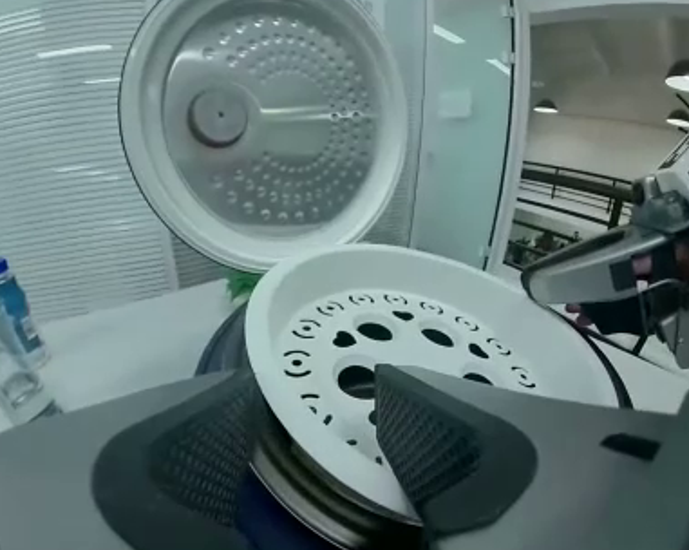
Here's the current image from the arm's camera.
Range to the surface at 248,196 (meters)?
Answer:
0.206
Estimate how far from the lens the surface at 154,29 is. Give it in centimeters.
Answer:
10.7
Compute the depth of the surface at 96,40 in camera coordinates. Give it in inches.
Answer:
16.0
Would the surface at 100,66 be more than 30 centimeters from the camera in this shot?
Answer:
yes
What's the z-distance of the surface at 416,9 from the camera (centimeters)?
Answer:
87.2
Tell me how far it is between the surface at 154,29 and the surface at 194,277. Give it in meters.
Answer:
0.885
